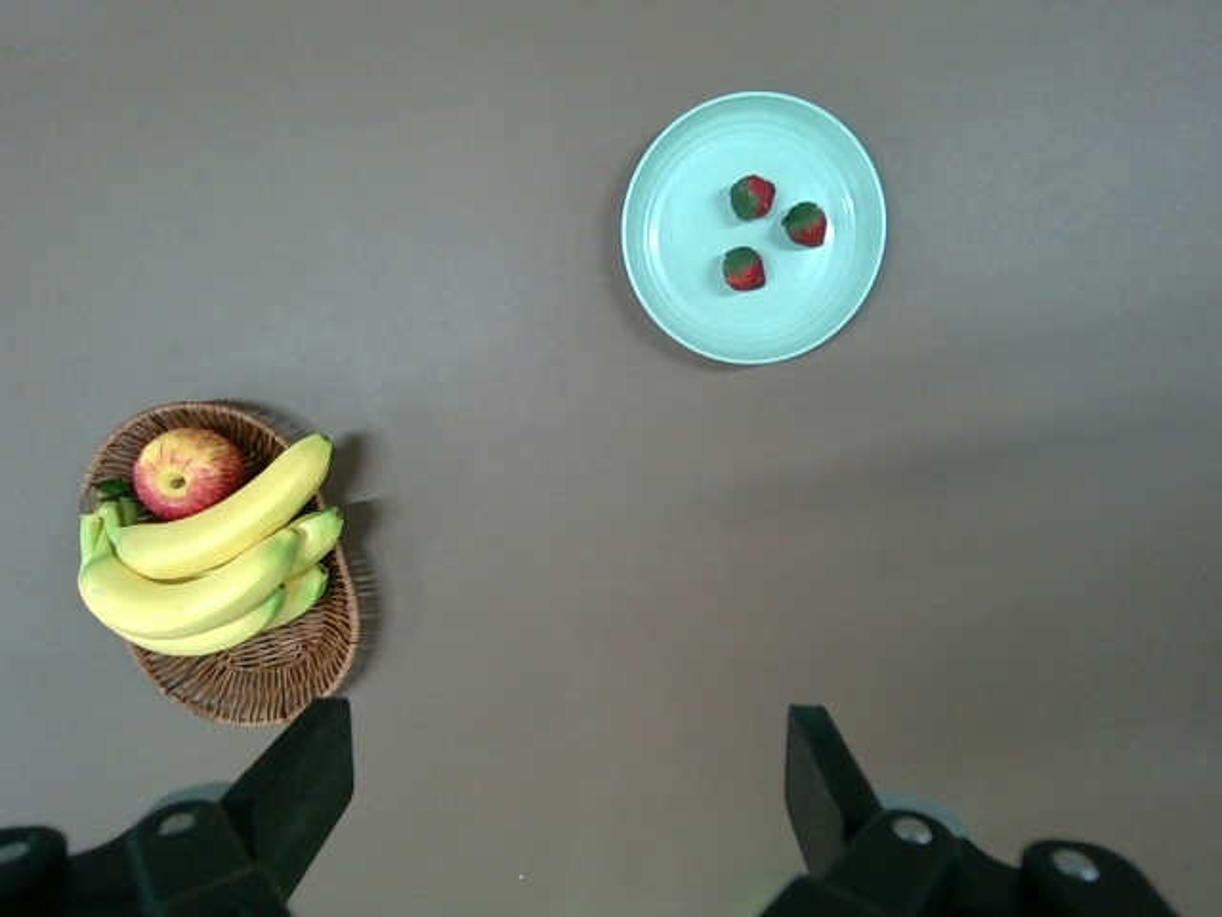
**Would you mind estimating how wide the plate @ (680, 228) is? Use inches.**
Approximately 7.8in.

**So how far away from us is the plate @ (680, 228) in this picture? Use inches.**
Approximately 22.6in.

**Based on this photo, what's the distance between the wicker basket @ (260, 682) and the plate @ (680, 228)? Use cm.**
Approximately 52.1cm.

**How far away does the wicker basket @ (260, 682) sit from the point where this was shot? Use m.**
Approximately 0.638m.

